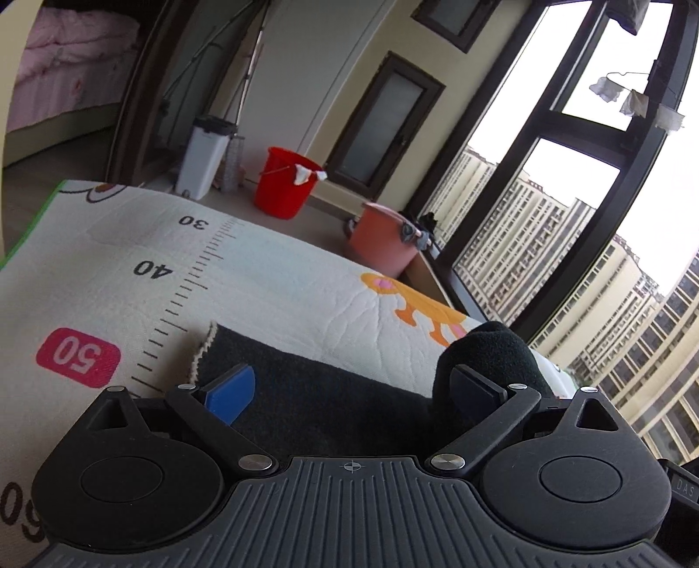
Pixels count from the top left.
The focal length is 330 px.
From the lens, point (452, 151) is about 6.6 feet away.
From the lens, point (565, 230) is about 3.5 feet away.
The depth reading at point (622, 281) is 2.6 feet.
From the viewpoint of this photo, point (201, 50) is 4.5 feet away.
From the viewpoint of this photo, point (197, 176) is 4.6 feet away.
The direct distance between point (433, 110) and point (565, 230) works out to 4.3 feet.
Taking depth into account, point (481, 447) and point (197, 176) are 5.4 feet apart.
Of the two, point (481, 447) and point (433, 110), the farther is point (433, 110).
